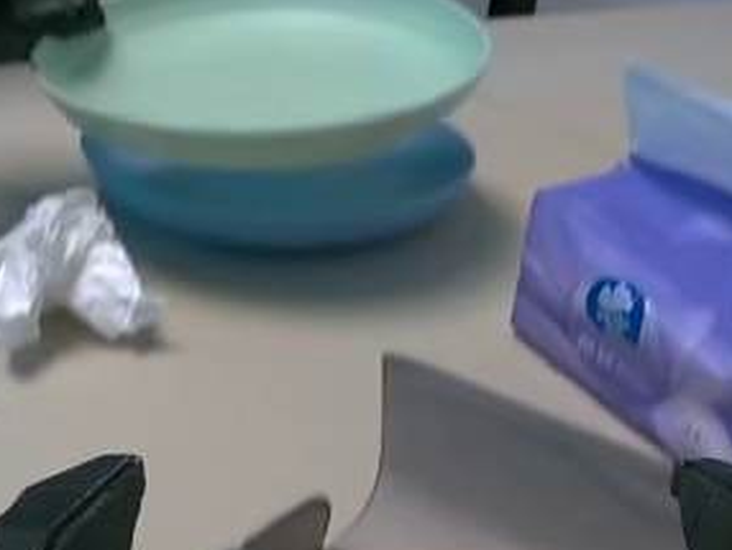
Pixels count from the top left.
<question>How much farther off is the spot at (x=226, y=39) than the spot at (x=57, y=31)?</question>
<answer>6.7 cm.</answer>
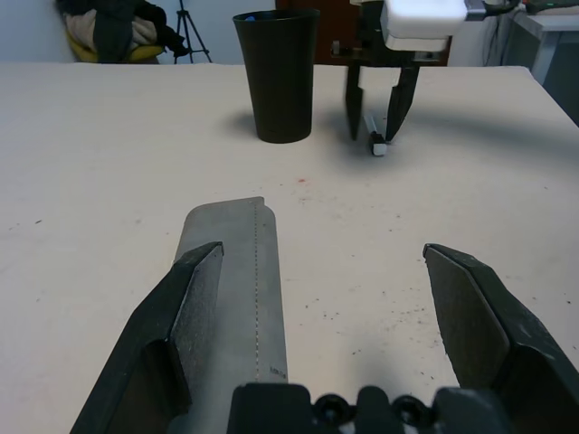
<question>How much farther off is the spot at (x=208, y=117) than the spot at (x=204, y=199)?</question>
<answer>15.7 cm.</answer>
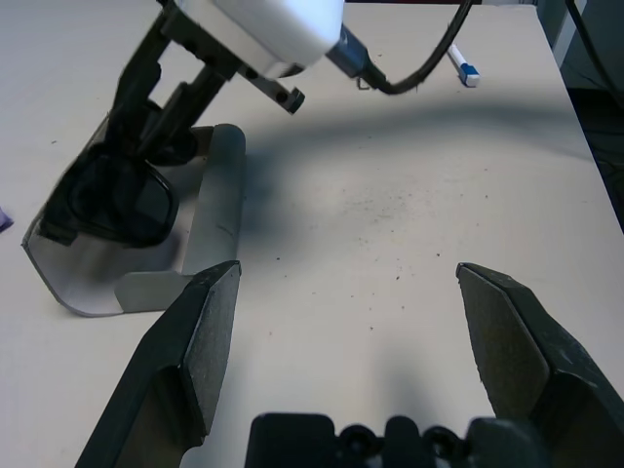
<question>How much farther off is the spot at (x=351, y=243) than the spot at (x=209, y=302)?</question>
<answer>12.8 cm.</answer>
